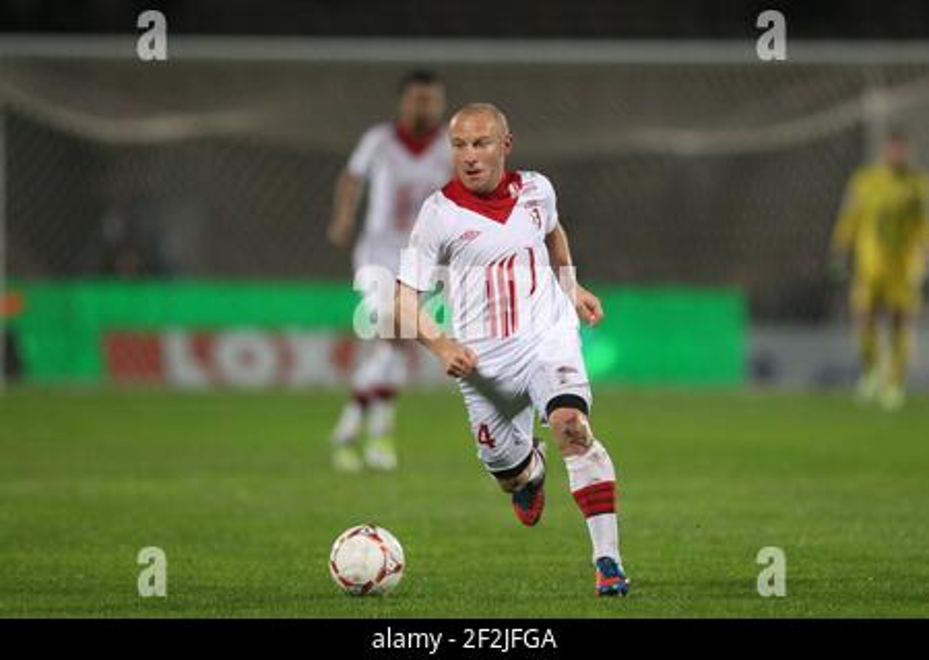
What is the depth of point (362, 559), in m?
16.359
